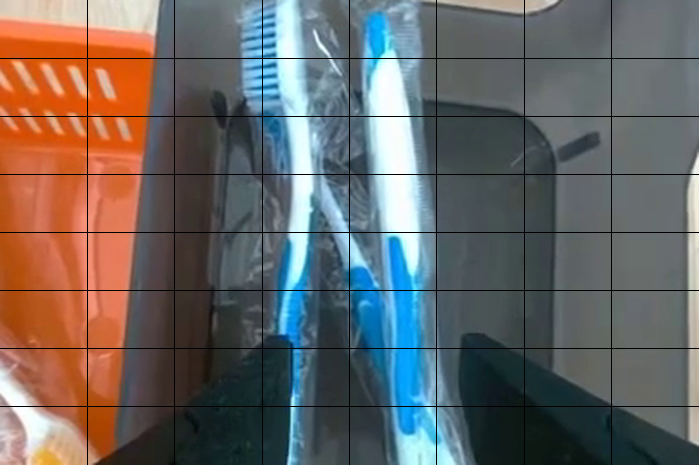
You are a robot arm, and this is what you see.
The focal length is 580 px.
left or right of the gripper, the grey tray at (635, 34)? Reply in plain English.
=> The grey tray at (635, 34)? right.
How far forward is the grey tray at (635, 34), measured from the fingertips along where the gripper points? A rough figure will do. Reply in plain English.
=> About 3in along the axis.
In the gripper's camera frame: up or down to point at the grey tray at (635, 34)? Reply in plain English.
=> Up, in the image.
